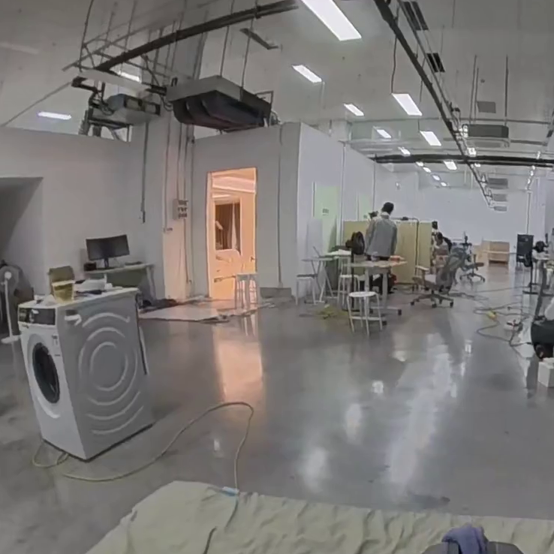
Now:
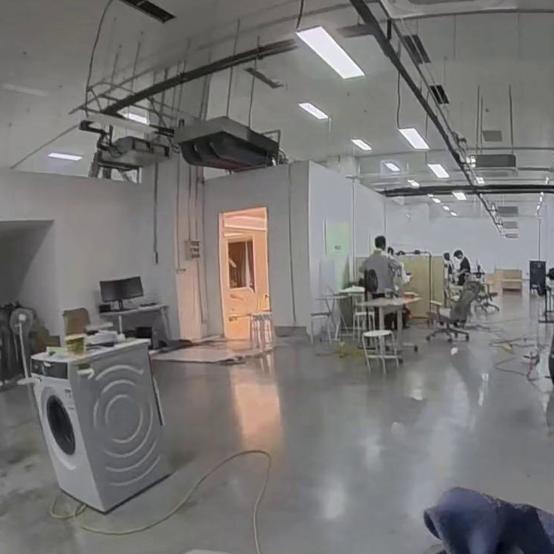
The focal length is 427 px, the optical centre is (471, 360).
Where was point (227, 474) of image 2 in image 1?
[209, 425]
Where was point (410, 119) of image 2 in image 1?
[405, 85]
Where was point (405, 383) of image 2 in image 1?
[388, 344]
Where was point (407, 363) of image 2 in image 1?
[390, 325]
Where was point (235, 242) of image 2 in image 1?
[222, 204]
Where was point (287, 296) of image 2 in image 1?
[273, 258]
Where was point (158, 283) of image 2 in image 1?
[144, 242]
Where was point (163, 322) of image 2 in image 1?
[148, 281]
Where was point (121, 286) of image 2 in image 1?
[107, 244]
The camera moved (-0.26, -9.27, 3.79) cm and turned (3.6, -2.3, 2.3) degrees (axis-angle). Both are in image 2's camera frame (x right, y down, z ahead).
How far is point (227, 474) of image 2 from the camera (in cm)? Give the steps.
Same point in image 1: (209, 425)
Lens distortion: too large to triangulate
Depth ≈ 231.6 cm
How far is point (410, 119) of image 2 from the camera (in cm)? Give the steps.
Same point in image 1: (405, 85)
Lens distortion: too large to triangulate
Depth ≈ 651.3 cm
